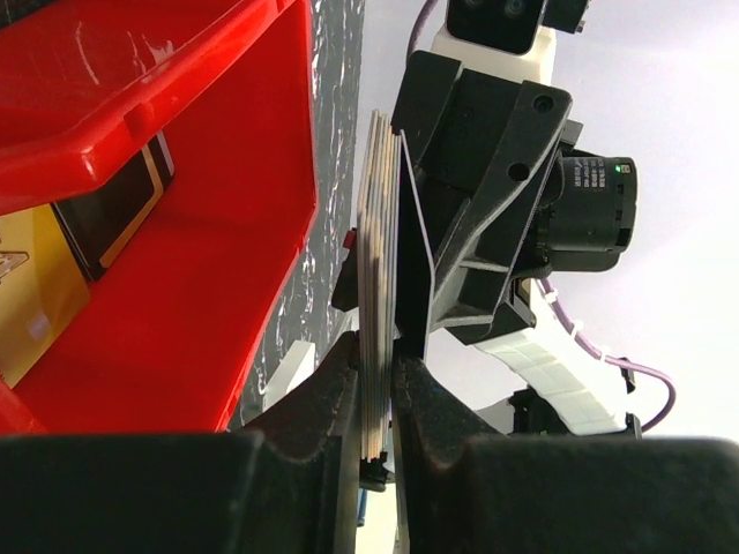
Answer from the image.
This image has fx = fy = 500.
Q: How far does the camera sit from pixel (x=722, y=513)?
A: around 0.030 m
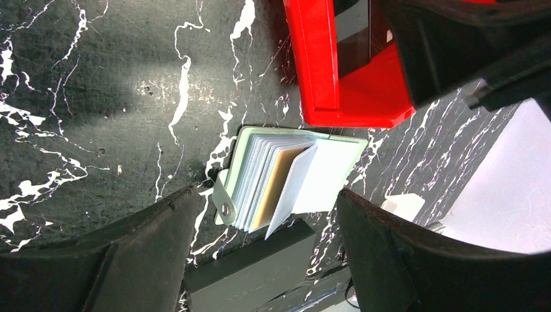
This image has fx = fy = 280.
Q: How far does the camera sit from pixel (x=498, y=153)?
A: around 0.671 m
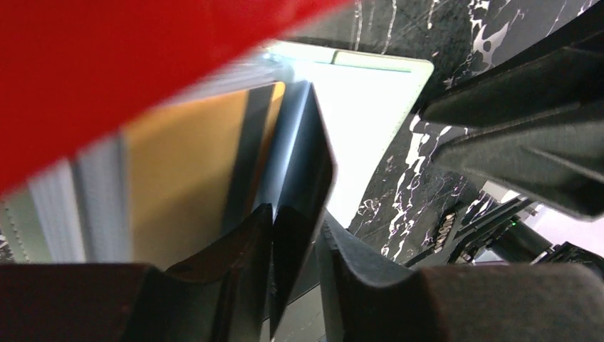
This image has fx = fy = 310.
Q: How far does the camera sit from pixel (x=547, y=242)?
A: around 0.437 m
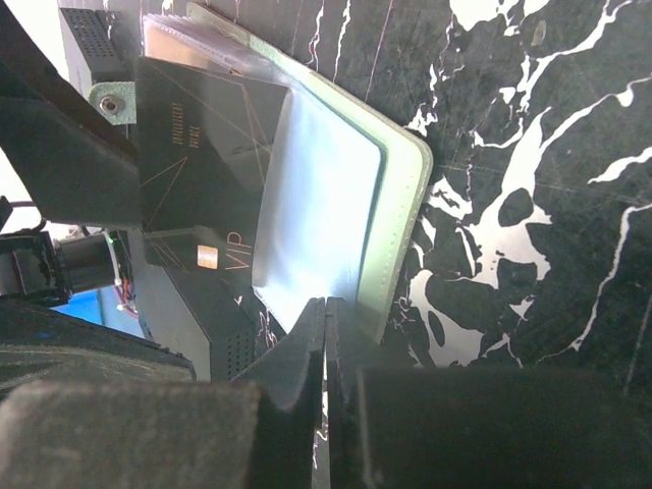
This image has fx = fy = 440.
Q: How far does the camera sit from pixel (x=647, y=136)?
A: around 0.072 m
